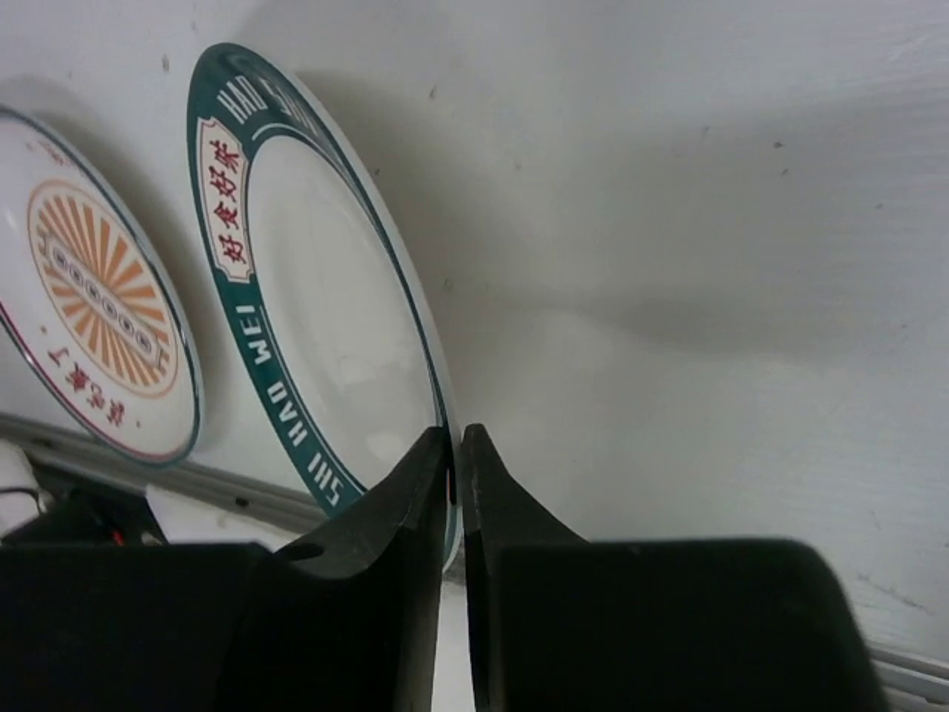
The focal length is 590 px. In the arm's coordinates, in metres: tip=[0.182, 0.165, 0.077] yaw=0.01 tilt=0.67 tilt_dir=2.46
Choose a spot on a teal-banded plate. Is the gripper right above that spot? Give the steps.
Teal-banded plate: at (323, 304)
Going straight down, the gripper lands at: (548, 353)
Error right in the picture ≈ -0.087 m
Error up in the picture ≈ 0.005 m
Picture right, in the arm's axes = (cos(yaw), sin(yaw)) = (cos(0.01), sin(0.01)) = (1.000, 0.010)
Picture up, in the arm's axes = (-sin(yaw), cos(yaw)) = (-0.010, 1.000)
Move = error right × picture right + error up × picture up = -0.087 × (1.000, 0.010) + 0.005 × (-0.010, 1.000) = (-0.087, 0.004) m
Goal = tip + move = (0.182, 0.165) + (-0.087, 0.004) = (0.095, 0.169) m
Distance to move = √((-0.087)² + 0.004²) = 0.087 m
Lined up (within 0.02 m)? 0.087 ≥ 0.02, so no
